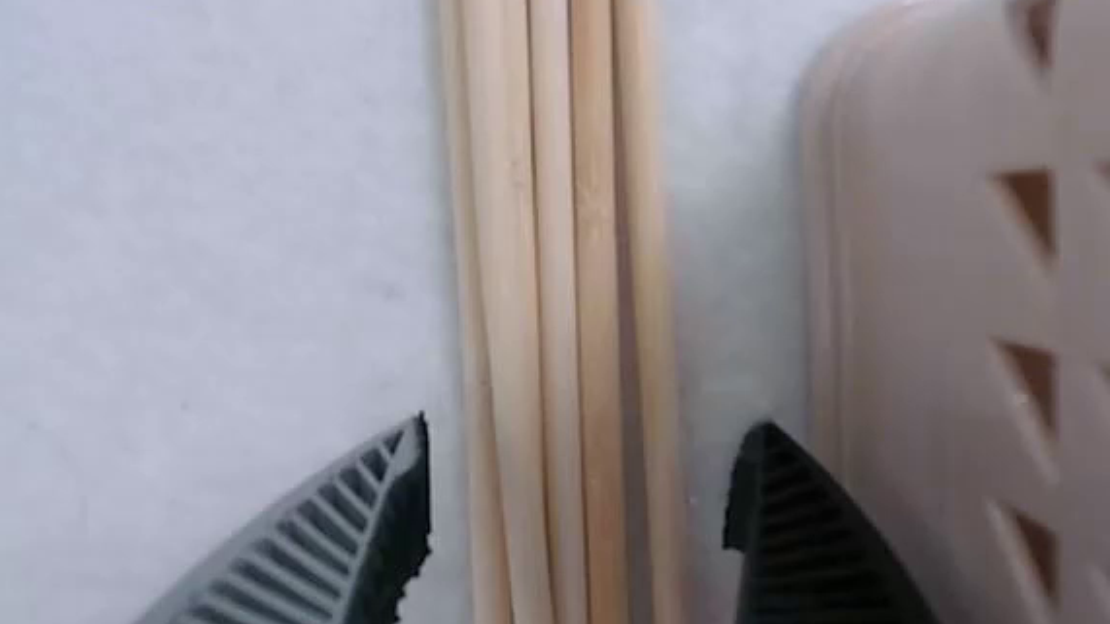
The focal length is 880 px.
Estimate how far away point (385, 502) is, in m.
0.108
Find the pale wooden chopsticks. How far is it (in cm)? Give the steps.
Pixel: (547, 111)
Opposite edges: (462, 291), (666, 280)
Span in pixels = √((666 − 462)² + (291 − 280)²) = 204 px
True span ≈ 3.0 cm
Depth = focal length × true span ÷ span in pixels = 880 × 3.0 ÷ 204 = 12.9 cm
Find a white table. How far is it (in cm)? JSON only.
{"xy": [117, 111], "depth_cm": 13.4}
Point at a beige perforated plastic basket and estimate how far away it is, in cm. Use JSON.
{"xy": [957, 304], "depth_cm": 9.7}
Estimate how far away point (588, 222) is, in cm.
12.9
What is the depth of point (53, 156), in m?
0.134
